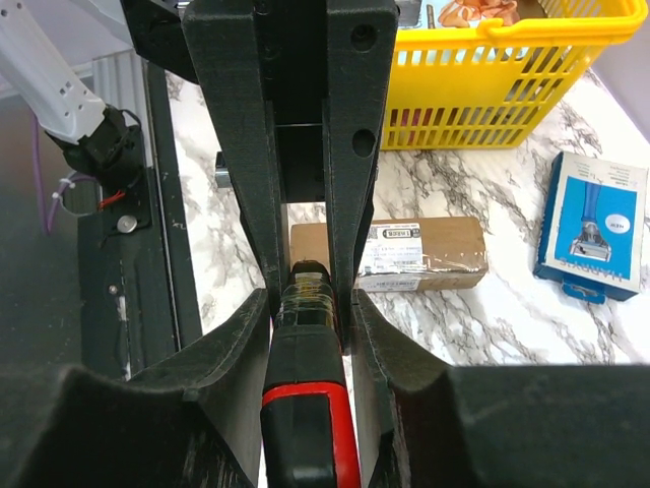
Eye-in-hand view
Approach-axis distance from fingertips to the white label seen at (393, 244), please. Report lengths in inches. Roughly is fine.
9 inches
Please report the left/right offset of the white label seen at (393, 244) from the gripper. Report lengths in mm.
Right: 87 millimetres
